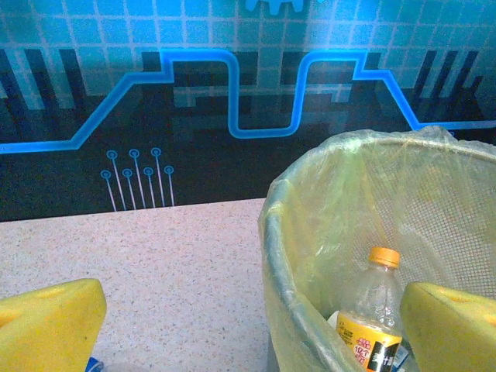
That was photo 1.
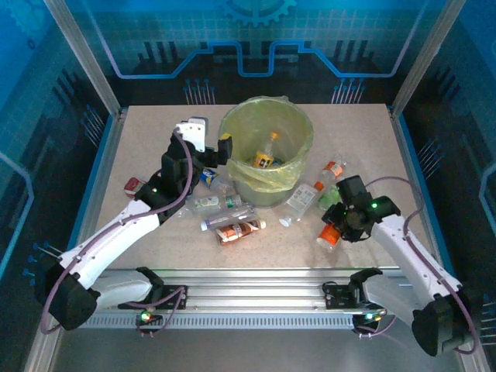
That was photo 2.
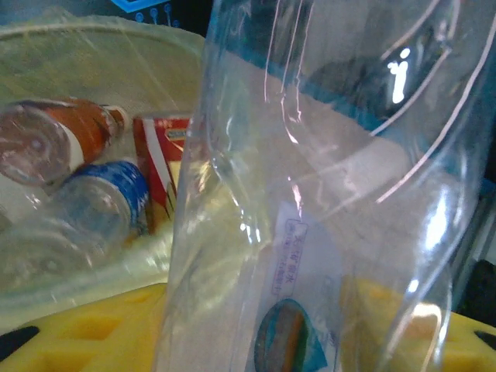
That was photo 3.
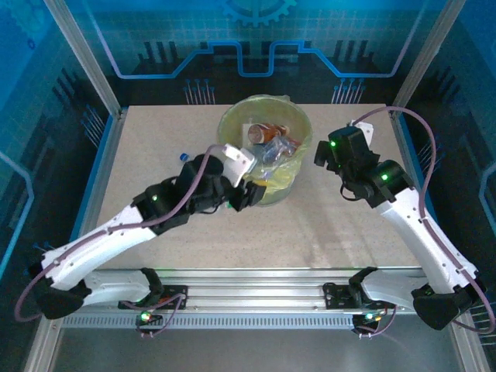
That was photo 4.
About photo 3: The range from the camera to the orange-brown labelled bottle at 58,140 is 20 centimeters.
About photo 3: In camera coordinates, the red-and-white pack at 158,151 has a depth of 25 centimeters.
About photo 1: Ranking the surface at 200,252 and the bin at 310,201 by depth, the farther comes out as the surface at 200,252.
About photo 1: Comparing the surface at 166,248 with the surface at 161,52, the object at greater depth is the surface at 166,248.
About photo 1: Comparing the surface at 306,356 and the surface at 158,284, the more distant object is the surface at 158,284.
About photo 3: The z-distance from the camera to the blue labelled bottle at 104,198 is 22 centimeters.
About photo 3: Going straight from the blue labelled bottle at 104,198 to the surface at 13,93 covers 16 centimeters.
